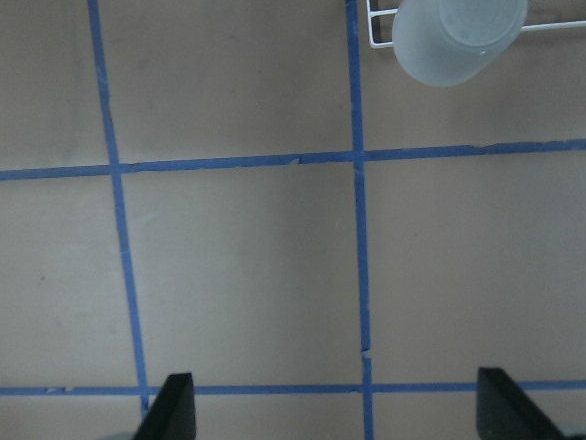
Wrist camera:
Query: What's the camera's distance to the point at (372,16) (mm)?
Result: 403
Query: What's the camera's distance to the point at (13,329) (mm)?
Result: 504
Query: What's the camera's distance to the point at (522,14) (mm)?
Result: 255
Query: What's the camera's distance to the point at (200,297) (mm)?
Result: 478
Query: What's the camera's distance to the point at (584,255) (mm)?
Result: 435
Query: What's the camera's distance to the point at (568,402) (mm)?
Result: 467
